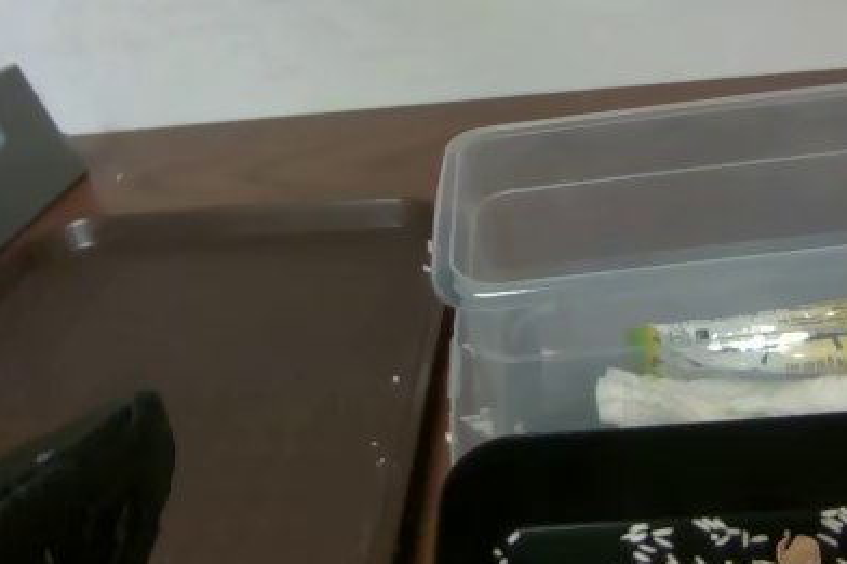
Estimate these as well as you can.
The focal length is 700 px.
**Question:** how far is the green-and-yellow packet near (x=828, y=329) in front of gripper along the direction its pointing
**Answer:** 5.8 inches

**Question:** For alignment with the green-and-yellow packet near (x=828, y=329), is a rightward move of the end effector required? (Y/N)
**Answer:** Y

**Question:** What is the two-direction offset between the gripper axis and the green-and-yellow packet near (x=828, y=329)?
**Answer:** 4.7 inches right, 3.3 inches down

